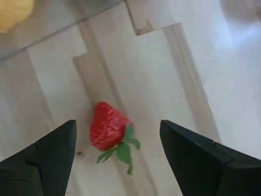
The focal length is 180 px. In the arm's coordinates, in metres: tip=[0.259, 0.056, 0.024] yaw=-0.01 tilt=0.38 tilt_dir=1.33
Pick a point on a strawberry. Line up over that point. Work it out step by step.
Strawberry: pixel (108, 132)
Going straight down, the gripper lands at: (120, 125)
Error right in the picture: about -0.008 m
Error up in the picture: about -0.005 m
Picture right, in the arm's axes = (cos(yaw), sin(yaw)) = (cos(-0.01), sin(-0.01)) = (1.000, -0.010)
Picture up, in the arm's axes = (-sin(yaw), cos(yaw)) = (0.010, 1.000)
Move = error right * picture right + error up * picture up = -0.008 * (1.000, -0.010) + (-0.005) * (0.010, 1.000) = (-0.008, -0.005) m
New position = tip + move = (0.259, 0.056) + (-0.008, -0.005) = (0.251, 0.051) m
Length of the move = sqrt((-0.008)^2 + (-0.005)^2) = 0.009 m
Already lined up (within 0.02 m)? 0.009 < 0.02, so yes
